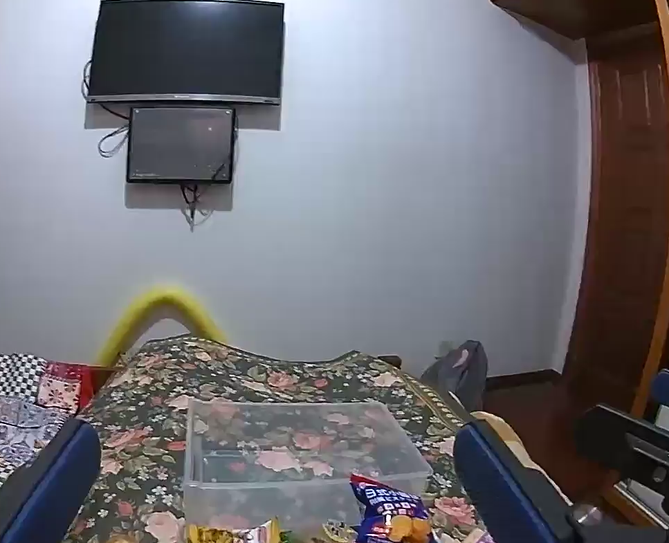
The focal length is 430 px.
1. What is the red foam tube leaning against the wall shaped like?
The tube by the wall is actually yellow, and it's bent into an arch.
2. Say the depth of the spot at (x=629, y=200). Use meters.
1.77
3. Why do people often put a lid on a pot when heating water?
A lid traps heat and steam, so the water boils faster.
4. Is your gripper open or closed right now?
It's open.
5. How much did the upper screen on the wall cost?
I can't tell what it cost just from looking at it.
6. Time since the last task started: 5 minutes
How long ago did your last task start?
My last task started 5 minutes ago.
